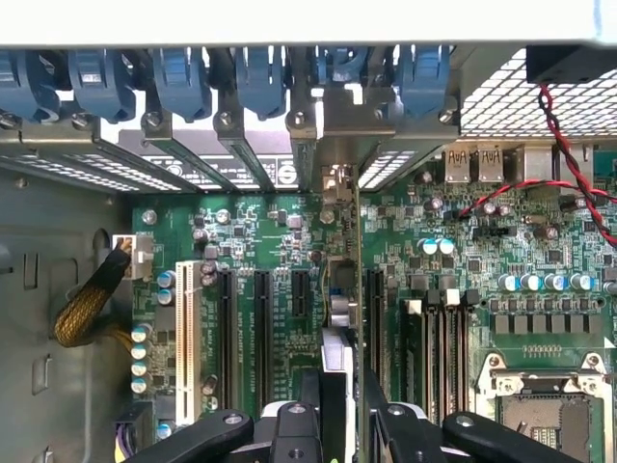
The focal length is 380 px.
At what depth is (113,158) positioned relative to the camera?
0.428 feet

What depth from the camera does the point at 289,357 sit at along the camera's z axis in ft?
0.701

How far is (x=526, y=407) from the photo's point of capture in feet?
0.689

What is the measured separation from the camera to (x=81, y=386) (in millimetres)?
178

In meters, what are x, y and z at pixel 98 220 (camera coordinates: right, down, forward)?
(-0.108, -0.008, 0.195)

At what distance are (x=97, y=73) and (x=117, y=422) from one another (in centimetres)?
17.1

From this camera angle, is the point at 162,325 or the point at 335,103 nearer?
the point at 335,103

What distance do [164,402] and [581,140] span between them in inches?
10.05

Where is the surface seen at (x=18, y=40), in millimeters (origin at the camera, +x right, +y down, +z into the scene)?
(-49, -33, 64)

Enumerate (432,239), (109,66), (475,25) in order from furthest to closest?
(432,239), (109,66), (475,25)

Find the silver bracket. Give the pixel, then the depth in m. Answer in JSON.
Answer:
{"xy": [359, 113], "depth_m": 0.105}

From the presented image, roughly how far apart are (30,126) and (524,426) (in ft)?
0.854

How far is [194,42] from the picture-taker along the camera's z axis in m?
0.064

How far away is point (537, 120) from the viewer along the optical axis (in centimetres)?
15.5

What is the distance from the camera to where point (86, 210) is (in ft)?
0.604

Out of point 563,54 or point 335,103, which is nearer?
point 563,54

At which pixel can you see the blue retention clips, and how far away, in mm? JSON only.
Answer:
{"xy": [261, 77], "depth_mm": 92}

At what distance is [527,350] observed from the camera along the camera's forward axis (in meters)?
0.213

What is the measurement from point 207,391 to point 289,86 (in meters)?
0.168

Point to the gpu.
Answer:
(341, 275)

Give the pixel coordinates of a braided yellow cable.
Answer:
(87, 305)
